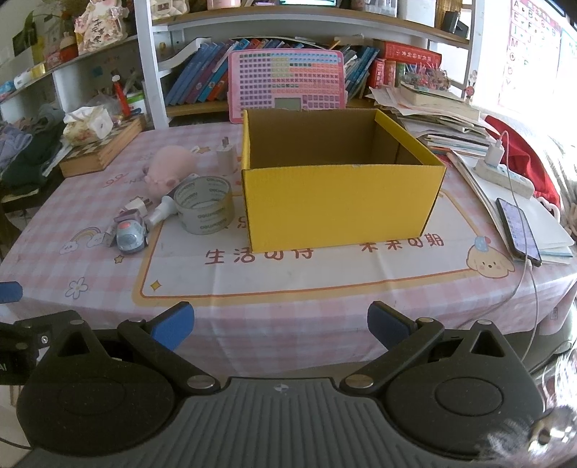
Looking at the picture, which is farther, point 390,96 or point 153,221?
point 390,96

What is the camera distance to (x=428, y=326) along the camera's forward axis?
80 mm

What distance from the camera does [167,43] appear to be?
0.67 m

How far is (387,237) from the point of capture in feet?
1.10

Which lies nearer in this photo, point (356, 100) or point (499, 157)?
point (499, 157)

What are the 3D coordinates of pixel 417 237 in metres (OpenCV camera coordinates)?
(0.199, -0.004, 0.351)

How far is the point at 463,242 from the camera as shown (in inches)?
13.48

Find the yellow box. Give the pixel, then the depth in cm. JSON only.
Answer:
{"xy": [343, 202], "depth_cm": 29.0}

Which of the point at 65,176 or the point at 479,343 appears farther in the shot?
the point at 65,176

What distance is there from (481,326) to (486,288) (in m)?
0.30

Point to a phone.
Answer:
(518, 227)

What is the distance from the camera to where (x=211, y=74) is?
0.67m

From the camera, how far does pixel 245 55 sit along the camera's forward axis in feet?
1.98

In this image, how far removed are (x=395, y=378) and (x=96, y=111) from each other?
79.2 centimetres

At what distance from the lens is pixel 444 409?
0.136 ft

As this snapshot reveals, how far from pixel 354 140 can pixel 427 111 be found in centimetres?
26.0

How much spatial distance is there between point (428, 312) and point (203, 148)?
53.7cm

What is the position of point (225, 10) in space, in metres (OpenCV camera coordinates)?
(-0.133, -0.578, 0.486)

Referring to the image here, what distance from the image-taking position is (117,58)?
732 mm
